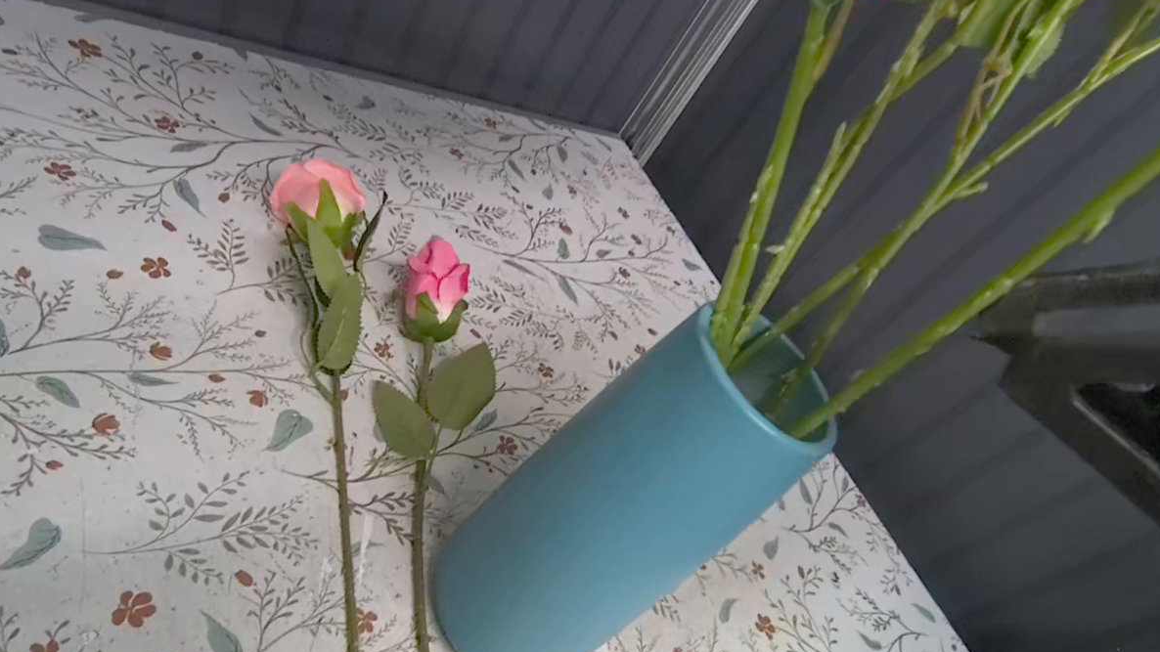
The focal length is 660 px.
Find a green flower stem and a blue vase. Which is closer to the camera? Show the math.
Green flower stem: at (423, 468), depth ≈ 41.1 cm
Blue vase: at (670, 464), depth ≈ 24.9 cm
Depths: 24.9 < 41.1
Closer: blue vase
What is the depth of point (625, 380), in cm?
27.2
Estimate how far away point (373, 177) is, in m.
0.555
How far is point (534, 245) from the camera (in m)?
0.626
